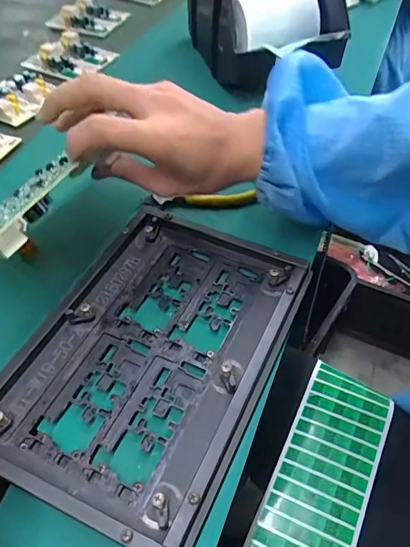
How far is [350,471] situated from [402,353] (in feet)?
2.670

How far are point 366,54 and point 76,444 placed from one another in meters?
0.816

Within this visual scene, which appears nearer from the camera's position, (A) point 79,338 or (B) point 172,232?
(A) point 79,338

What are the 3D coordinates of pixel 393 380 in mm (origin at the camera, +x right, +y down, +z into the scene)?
(527, 299, 1122)

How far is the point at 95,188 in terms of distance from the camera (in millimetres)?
393

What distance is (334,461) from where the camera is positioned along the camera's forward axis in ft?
1.399

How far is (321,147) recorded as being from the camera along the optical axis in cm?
32.9

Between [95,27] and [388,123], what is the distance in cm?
56.6

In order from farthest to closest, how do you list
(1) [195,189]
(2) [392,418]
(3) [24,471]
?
(2) [392,418]
(1) [195,189]
(3) [24,471]

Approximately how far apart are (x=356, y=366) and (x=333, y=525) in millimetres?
827

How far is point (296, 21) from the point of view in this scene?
548 millimetres

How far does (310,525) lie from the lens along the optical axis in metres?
0.388

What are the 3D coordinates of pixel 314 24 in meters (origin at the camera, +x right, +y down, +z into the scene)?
(0.134, -0.299, 0.548)

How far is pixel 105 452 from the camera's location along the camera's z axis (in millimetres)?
270

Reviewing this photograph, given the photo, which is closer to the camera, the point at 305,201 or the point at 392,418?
the point at 305,201

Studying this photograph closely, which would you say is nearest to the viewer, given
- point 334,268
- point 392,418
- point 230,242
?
point 230,242

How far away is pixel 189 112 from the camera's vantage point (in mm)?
312

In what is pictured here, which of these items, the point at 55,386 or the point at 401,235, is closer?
the point at 55,386

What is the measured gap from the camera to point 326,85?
14.86 inches

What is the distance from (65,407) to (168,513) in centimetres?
10.6

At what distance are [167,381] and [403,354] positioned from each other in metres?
1.017

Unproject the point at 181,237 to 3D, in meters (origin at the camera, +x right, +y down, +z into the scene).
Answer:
(-0.022, -0.032, 0.396)

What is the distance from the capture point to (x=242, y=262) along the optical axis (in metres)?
0.379
